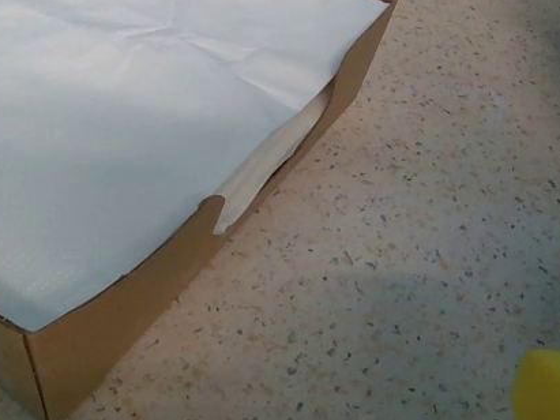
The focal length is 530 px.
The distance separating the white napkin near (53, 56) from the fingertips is 0.138 meters.
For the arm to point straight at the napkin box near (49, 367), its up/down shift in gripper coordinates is 0.020 meters down.
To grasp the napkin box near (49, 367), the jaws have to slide left.
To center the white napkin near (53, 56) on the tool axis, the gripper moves 0.069 meters to the left and 0.028 meters up.
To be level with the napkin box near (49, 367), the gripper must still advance 0.020 meters.
